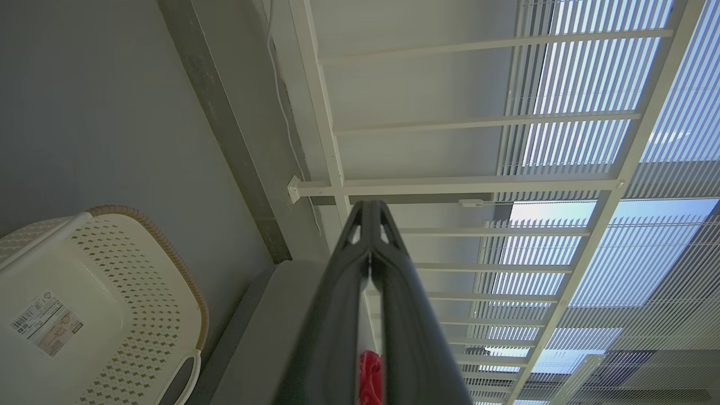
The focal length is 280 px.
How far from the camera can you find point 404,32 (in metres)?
0.81

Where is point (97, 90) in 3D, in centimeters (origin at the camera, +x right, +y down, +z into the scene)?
(-41.1, -16.2, 40.7)

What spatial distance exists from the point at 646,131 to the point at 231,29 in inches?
42.83

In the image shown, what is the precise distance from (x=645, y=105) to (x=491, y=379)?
200.2cm

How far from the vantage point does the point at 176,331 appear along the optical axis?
0.43 meters

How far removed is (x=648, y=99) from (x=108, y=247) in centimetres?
117.0

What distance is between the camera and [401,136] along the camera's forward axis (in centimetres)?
100.0

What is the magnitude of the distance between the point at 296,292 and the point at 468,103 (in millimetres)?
777

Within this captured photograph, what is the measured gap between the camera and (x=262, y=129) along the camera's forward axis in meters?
0.75

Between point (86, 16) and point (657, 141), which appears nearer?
point (86, 16)

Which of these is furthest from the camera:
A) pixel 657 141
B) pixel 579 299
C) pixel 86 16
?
pixel 579 299

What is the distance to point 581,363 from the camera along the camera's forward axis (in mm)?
1726

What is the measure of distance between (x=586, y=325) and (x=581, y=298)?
0.28 m

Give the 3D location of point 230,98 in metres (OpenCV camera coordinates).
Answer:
(-0.296, -0.218, 0.618)

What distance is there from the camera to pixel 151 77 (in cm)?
49.9

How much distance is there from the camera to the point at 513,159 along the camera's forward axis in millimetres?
890

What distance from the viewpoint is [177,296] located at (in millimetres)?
428

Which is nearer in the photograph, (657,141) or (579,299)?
(657,141)

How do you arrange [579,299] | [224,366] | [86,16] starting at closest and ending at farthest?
[86,16]
[224,366]
[579,299]

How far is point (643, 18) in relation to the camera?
0.64m

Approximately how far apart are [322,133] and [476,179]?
48.2cm

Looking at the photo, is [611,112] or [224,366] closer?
[224,366]

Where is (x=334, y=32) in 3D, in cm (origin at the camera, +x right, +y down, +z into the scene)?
(-7.9, -49.4, 83.2)
